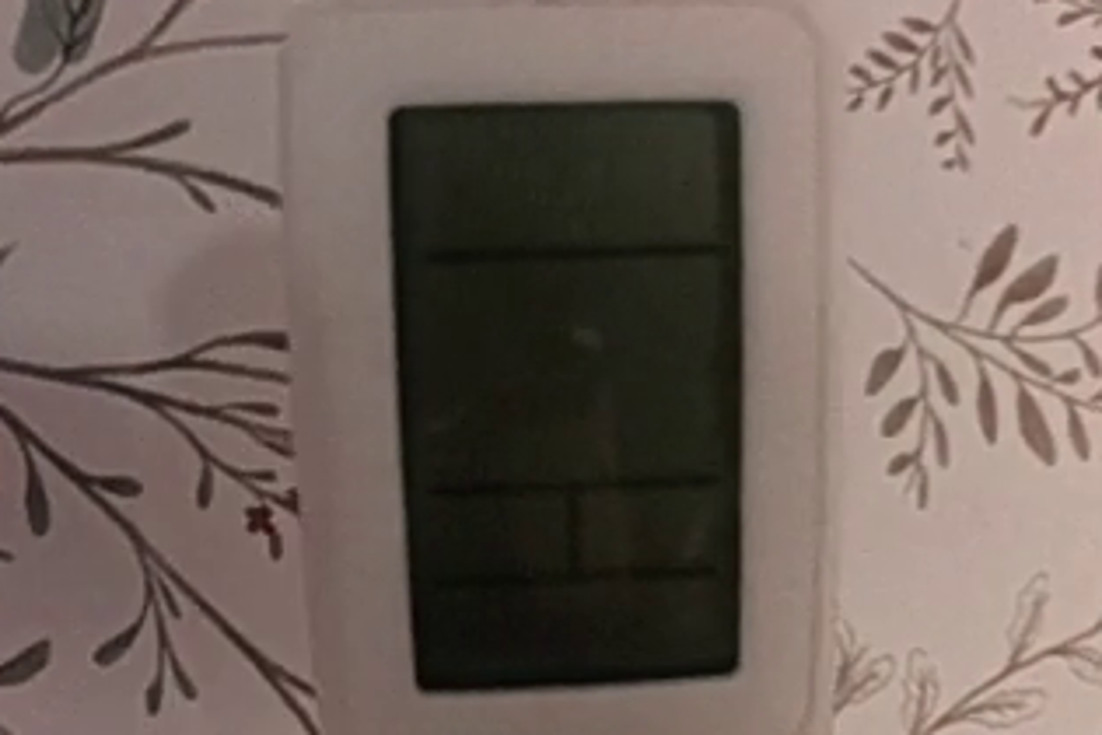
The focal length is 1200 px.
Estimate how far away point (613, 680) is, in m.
0.08
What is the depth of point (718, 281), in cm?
7.7
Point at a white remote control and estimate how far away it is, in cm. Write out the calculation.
Position in the image: (557, 183)
Edge pixels: (310, 577), (824, 567)
Size in pixels = sqrt((824 - 310)^2 + (577 - 567)^2) = 514 px
True size: about 3.5 cm
Depth = focal length * true size / size in pixels = 1200 * 3.5 / 514 = 8.2 cm
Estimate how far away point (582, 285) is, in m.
0.08
